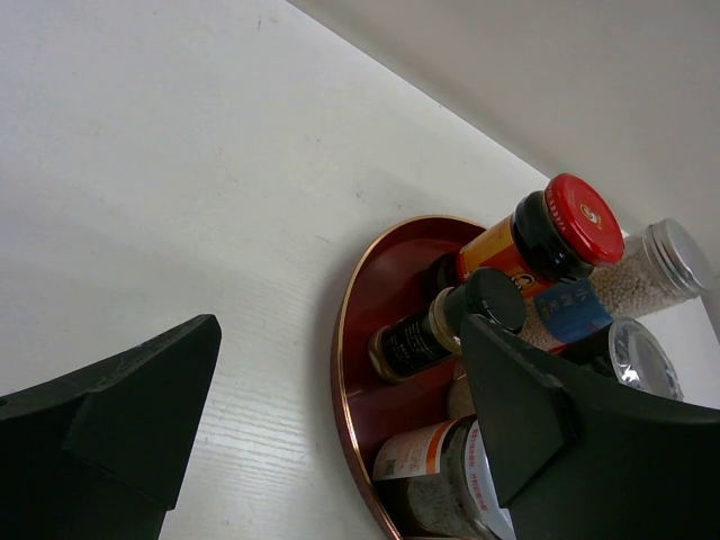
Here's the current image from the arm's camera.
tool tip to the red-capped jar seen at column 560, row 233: 7.0 in.
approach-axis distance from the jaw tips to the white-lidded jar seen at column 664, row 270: 4.2 in.
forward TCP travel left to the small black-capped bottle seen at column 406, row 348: 2.3 in.
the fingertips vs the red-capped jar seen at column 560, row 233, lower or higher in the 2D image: Lower.
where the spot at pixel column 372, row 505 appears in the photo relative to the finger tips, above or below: Below.
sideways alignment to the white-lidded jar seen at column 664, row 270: 8.5 in to the right.
